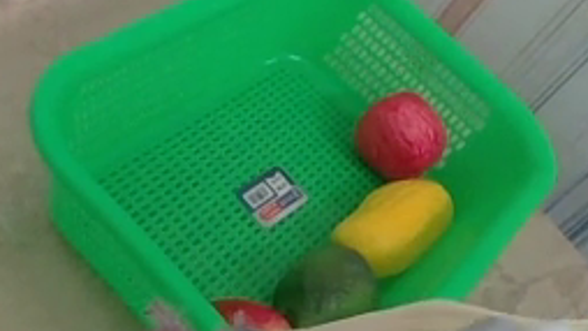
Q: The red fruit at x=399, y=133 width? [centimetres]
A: I'd put it at 6.3 cm.
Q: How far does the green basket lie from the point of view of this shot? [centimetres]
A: 73.1 cm or so.
